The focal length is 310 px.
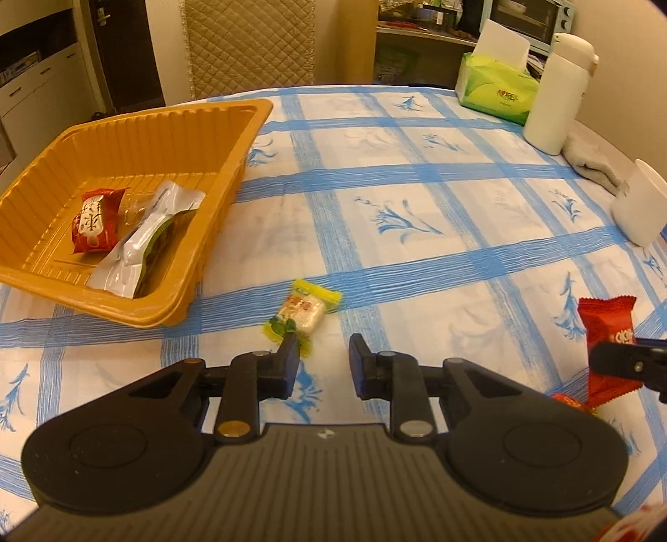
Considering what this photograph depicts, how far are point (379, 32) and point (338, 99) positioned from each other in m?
0.517

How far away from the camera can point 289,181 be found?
269mm

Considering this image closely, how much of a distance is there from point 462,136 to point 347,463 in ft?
1.295

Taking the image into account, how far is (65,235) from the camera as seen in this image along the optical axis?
22.6 cm

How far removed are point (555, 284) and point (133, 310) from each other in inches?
11.19

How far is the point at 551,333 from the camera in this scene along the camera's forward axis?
177 mm

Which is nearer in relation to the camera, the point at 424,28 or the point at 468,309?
the point at 468,309

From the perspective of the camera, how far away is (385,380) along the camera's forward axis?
9.4cm

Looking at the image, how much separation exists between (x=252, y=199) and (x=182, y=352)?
0.458 feet

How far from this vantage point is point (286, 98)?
0.395 meters

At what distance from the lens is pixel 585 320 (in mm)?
138

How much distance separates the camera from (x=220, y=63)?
817 millimetres

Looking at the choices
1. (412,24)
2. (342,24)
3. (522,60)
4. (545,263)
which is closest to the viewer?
(545,263)

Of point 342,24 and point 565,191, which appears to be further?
point 342,24

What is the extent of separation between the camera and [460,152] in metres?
0.317

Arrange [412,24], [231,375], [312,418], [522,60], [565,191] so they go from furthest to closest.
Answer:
[412,24]
[522,60]
[565,191]
[312,418]
[231,375]

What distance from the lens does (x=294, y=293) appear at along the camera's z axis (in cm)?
18.2

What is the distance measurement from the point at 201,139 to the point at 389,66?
1.120 meters

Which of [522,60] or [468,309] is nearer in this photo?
[468,309]

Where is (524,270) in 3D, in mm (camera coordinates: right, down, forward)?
(158, 6, 212)

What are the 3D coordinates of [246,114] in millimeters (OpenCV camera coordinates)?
(-68, -128, 239)

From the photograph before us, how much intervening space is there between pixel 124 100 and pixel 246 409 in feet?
10.910

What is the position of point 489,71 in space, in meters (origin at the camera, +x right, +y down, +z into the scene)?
(0.252, -0.297, 0.364)
